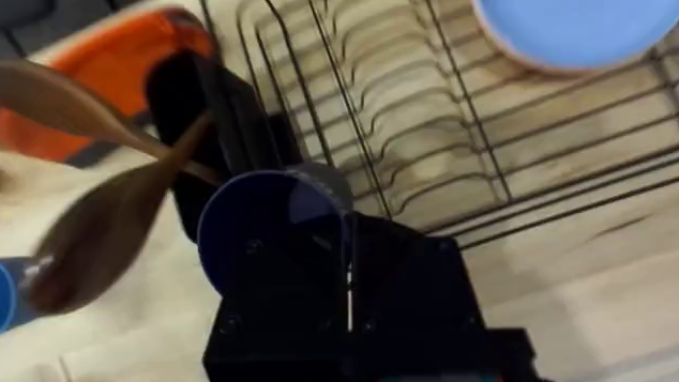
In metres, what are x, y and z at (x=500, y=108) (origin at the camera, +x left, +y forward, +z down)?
(-0.155, 0.374, -0.079)

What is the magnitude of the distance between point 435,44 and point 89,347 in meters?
0.508

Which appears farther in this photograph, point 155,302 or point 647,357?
point 155,302

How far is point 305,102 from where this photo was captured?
16.15 inches

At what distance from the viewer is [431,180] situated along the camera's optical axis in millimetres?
386

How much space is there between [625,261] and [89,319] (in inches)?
22.17

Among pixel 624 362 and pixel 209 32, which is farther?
pixel 209 32

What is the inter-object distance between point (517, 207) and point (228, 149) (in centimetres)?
26.7

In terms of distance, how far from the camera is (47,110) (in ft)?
0.868

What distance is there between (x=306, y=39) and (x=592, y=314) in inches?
15.20

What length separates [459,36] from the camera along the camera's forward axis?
15.05 inches

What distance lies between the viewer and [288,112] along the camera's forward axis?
1.352 feet

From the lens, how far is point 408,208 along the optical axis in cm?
38.9

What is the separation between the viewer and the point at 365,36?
40.3 centimetres

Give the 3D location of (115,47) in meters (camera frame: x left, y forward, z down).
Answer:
(0.210, 0.367, -0.135)

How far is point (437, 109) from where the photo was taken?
1.268 ft

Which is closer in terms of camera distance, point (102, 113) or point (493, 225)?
point (102, 113)
